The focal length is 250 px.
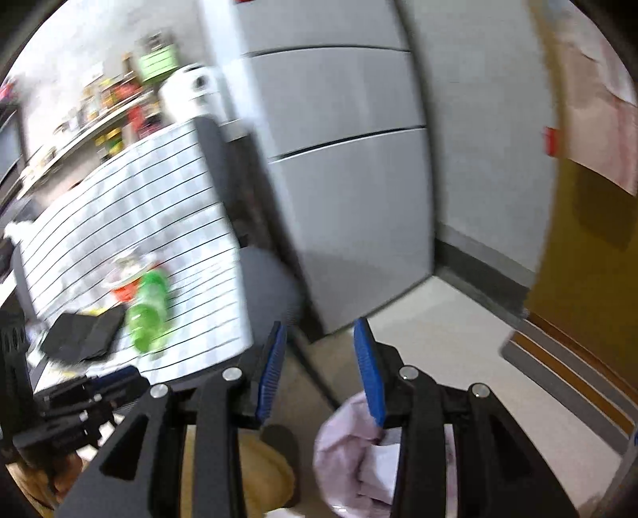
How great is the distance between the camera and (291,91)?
0.44m

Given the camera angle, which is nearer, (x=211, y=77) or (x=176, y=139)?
(x=176, y=139)

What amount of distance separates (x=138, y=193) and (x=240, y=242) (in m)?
0.28

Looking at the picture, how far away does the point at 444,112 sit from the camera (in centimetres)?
61.3

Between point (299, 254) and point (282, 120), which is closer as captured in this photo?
point (282, 120)

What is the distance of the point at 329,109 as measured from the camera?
1.639 ft

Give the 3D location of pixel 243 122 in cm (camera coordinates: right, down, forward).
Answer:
(-20.0, -38.6, 54.7)

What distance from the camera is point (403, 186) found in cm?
69.5

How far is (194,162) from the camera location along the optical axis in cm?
46.6

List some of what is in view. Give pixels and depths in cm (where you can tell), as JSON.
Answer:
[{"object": "cup", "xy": [127, 279], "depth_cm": 38.0}, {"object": "yellow door", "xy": [577, 259]}, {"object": "grey fridge", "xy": [339, 159], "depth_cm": 56.9}, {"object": "black pouch", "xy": [83, 330]}, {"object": "paper roll", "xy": [191, 92], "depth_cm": 56.7}, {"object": "bottle", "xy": [147, 314], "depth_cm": 29.2}]

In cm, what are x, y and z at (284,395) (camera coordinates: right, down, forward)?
(-10.3, 38.7, 67.9)

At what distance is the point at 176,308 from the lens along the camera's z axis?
36.7 centimetres

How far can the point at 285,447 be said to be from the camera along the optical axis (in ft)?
1.76

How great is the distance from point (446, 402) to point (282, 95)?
0.58 meters

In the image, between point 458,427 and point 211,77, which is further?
point 211,77

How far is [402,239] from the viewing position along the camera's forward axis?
0.79 m

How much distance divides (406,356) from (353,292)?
0.27m

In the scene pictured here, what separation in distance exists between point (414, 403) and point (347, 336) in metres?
0.80
